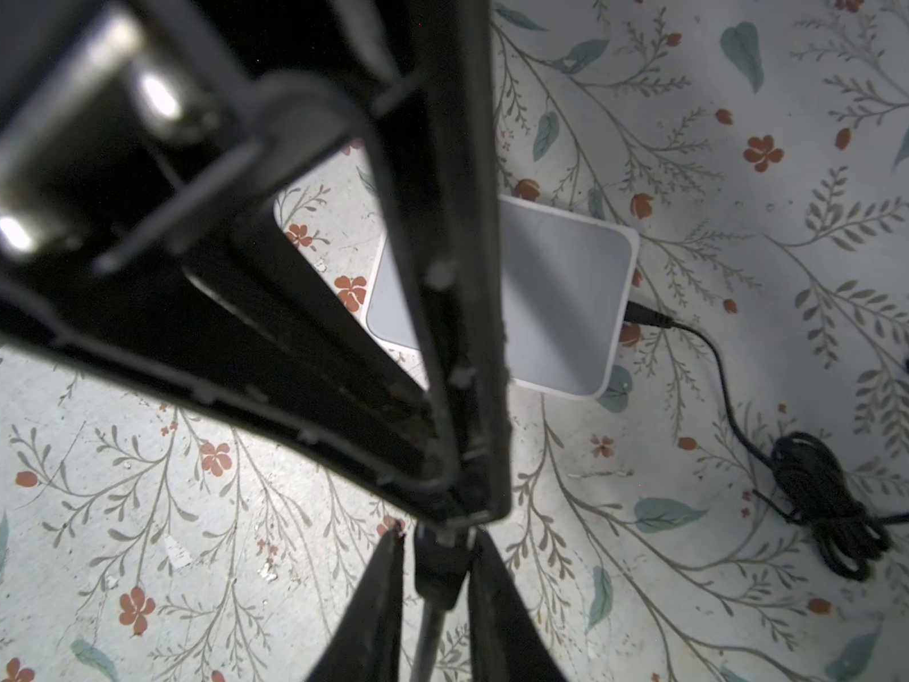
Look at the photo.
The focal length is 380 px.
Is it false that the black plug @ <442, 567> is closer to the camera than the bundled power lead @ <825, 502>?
no
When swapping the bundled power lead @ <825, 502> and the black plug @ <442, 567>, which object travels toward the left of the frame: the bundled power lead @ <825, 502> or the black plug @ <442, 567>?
the bundled power lead
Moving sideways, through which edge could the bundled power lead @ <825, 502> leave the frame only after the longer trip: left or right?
left
